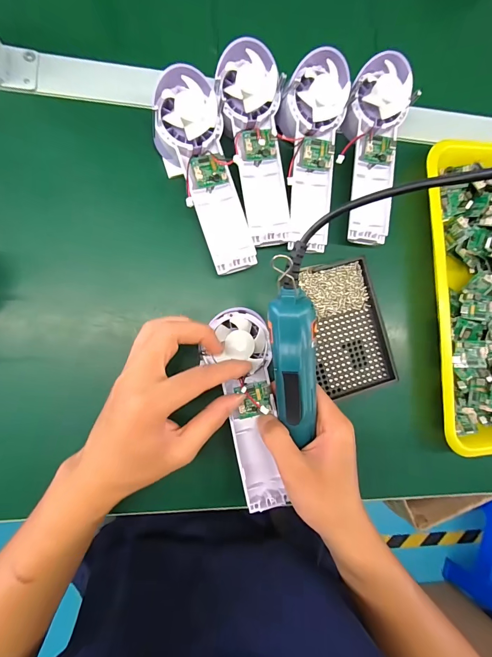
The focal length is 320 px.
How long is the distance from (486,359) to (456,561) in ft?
3.84

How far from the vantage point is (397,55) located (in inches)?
12.25

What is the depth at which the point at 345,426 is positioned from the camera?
0.27 metres

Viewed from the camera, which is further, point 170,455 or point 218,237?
point 218,237

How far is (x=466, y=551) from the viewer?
1095mm

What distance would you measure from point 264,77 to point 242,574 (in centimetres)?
46.8

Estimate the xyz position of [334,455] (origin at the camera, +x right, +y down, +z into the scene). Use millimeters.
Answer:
(71, 102, 261)

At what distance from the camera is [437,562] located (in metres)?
1.14

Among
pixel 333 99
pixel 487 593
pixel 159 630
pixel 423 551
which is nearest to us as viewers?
pixel 159 630

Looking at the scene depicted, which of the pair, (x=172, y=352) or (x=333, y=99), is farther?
(x=333, y=99)

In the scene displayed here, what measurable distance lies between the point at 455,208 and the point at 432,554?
1302mm

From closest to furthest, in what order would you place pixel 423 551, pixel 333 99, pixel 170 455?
pixel 170 455, pixel 333 99, pixel 423 551

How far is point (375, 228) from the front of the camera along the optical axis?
33.9 centimetres

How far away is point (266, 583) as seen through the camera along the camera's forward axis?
0.30 meters

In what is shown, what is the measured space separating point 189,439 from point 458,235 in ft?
1.12

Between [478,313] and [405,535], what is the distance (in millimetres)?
1083

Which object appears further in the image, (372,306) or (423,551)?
(423,551)

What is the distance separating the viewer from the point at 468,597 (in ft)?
3.44

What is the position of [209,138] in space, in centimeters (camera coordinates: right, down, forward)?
(-3.4, -17.8, 30.5)

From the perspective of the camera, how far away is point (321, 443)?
267mm

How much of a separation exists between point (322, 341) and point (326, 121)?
217 millimetres

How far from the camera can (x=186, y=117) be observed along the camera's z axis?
0.934ft

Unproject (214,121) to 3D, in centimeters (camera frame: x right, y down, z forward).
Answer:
(-2.9, -19.0, 29.7)
